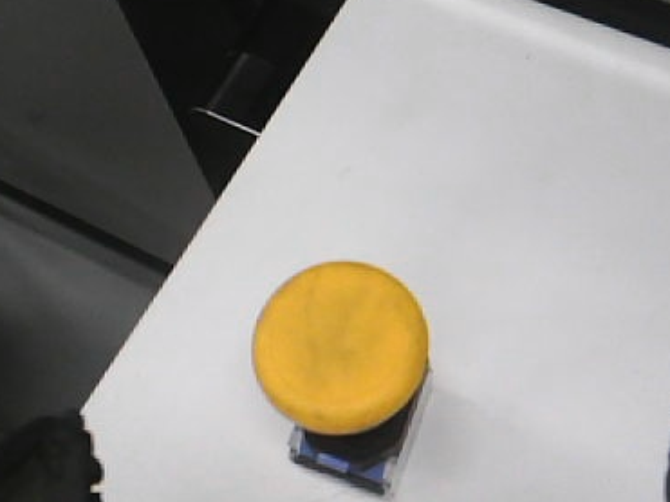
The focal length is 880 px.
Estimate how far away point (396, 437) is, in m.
0.218
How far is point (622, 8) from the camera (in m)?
0.307
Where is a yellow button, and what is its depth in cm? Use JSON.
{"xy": [340, 333], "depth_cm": 18.7}
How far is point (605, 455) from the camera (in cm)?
24.6
